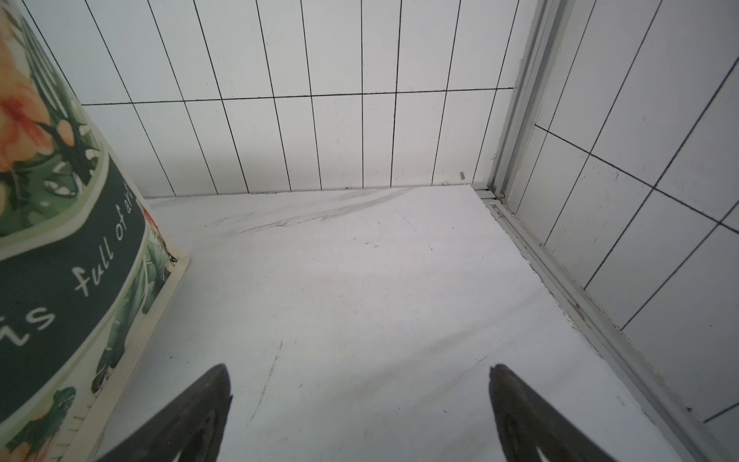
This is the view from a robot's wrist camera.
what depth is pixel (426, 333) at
about 23.7 centimeters

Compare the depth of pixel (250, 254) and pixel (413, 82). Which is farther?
pixel (413, 82)

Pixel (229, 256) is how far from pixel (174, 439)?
about 28.3 centimeters

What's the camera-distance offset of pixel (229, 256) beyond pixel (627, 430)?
about 14.5 centimeters

